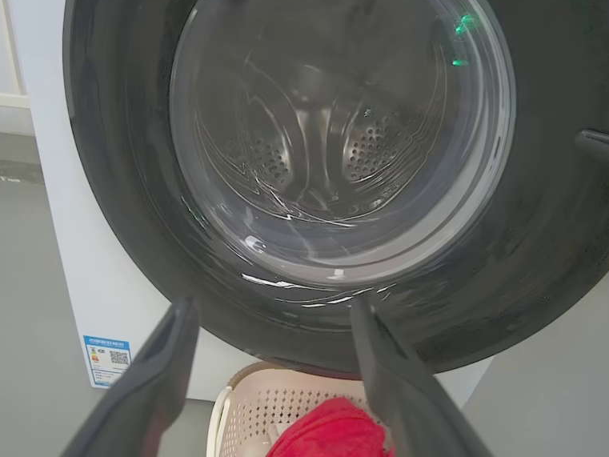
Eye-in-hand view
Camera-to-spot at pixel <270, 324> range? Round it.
45 cm
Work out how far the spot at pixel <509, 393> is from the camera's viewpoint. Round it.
79 cm
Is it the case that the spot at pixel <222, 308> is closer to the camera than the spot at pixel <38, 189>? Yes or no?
yes
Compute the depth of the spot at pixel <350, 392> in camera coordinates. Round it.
56 cm
